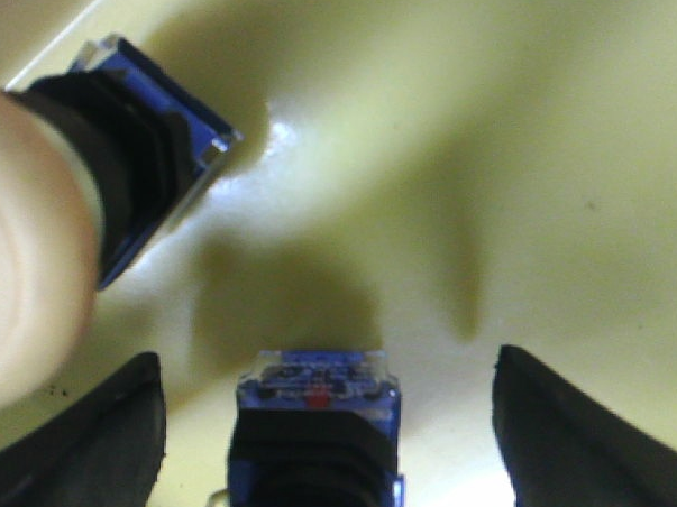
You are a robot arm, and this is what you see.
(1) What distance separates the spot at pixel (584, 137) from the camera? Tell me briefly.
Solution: Around 12.5 centimeters.
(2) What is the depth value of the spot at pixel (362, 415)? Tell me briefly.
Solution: Looks like 10.9 centimeters.
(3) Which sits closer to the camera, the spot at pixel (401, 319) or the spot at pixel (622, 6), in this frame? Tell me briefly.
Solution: The spot at pixel (622, 6), I think.
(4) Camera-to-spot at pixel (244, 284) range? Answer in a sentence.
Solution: That's 13.6 centimeters.
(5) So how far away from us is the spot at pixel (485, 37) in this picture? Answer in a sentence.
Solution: The depth is 11.8 centimeters.
